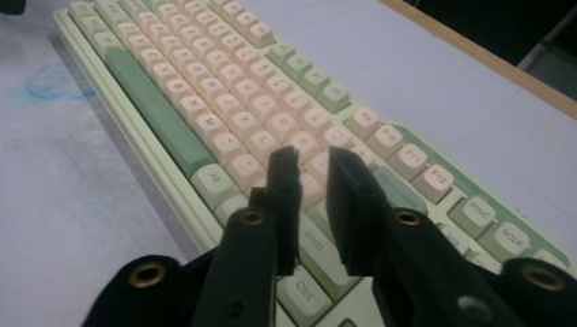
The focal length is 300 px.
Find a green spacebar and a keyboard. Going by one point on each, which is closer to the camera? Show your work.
Green spacebar: at (189, 153), depth ≈ 16.1 cm
Keyboard: at (215, 94), depth ≈ 19.3 cm
Comparison: 16.1 < 19.3
Closer to the camera: green spacebar
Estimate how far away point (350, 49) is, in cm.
31.7
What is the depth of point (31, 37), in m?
0.238
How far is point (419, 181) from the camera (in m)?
0.172
